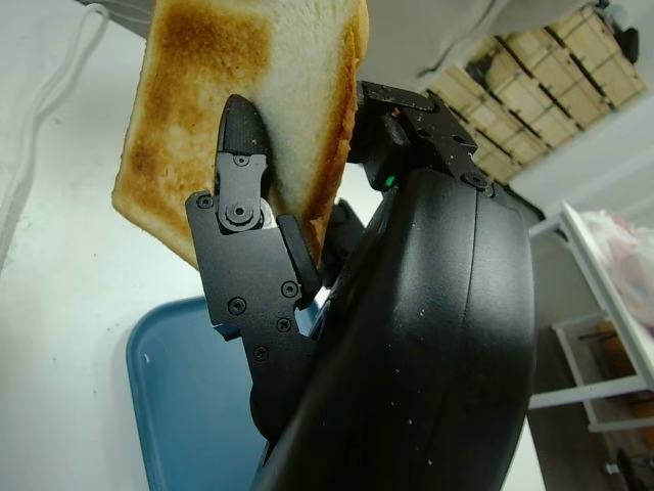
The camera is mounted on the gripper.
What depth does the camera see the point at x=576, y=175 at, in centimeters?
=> 277 cm
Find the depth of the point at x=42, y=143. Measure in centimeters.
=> 26 cm
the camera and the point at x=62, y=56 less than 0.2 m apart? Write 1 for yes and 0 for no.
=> 0
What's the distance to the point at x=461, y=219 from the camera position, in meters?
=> 0.07 m
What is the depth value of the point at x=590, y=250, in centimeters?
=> 122 cm
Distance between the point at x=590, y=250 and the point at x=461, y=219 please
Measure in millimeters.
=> 1566 mm
